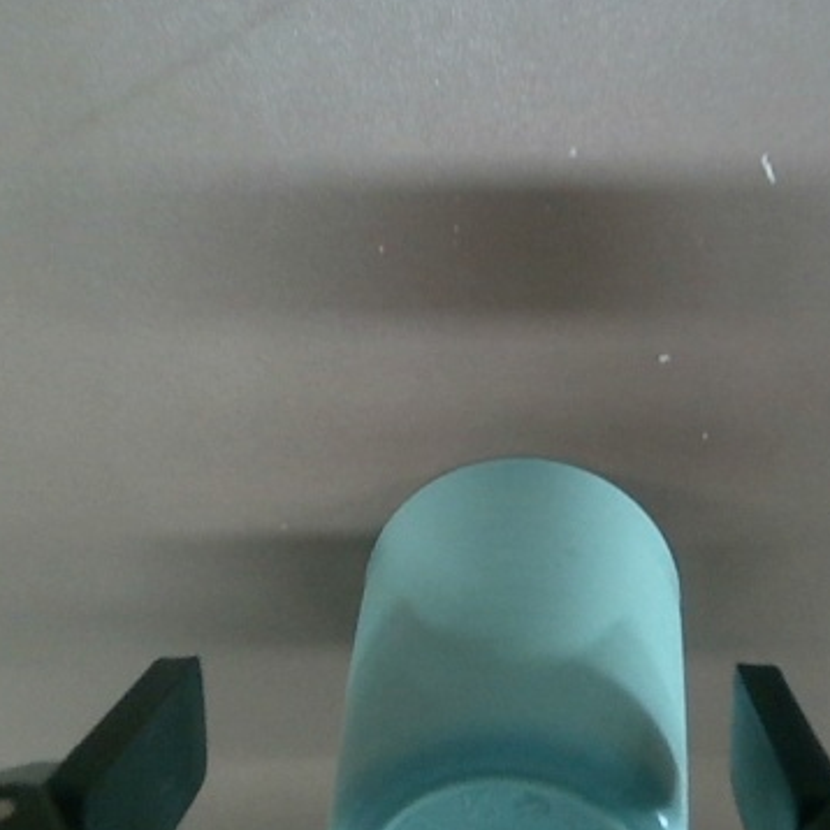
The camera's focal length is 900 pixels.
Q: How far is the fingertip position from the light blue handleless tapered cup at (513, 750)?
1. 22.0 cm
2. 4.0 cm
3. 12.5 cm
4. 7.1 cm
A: 2
